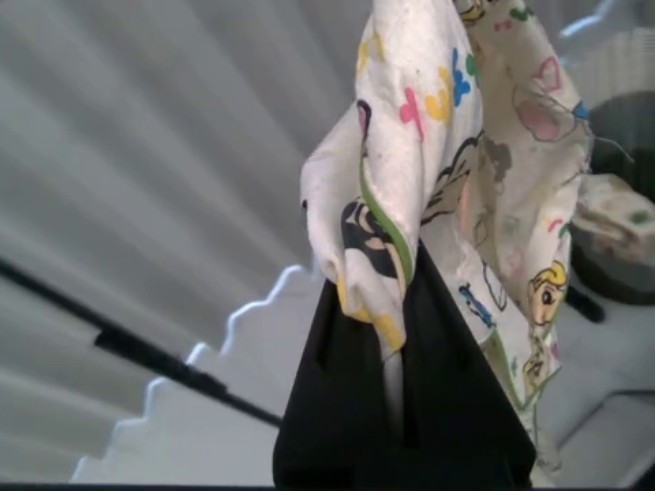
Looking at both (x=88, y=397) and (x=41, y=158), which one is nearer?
(x=41, y=158)

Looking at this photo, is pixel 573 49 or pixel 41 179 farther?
pixel 573 49

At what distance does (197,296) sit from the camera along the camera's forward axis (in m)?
1.42

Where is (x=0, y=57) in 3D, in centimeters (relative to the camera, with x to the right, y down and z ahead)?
(-63.7, -36.6, 87.4)

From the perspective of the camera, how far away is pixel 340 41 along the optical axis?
1.16 metres

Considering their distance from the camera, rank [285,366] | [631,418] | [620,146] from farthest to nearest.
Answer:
1. [285,366]
2. [620,146]
3. [631,418]

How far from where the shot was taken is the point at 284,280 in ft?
5.07

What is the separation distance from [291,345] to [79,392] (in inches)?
25.37

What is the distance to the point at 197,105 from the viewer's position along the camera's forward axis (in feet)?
3.60

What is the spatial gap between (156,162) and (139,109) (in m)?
0.14

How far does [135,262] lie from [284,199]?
1.508ft

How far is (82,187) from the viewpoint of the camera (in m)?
1.08

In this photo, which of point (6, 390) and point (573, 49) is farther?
point (573, 49)

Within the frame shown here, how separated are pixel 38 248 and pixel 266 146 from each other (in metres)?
0.62

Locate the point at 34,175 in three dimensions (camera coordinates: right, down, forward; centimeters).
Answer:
(-66.5, -16.0, 101.9)

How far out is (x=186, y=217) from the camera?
1255 millimetres

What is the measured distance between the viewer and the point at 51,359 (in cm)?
125.7

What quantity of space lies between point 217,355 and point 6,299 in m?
0.63

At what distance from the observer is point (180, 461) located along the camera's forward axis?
133.8cm

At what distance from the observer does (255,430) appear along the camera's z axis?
4.213 feet

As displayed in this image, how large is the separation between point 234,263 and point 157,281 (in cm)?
23.2

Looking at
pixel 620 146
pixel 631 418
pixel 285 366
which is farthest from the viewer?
pixel 285 366

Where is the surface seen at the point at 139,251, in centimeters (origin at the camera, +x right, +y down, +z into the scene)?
(-52.0, 1.7, 124.5)
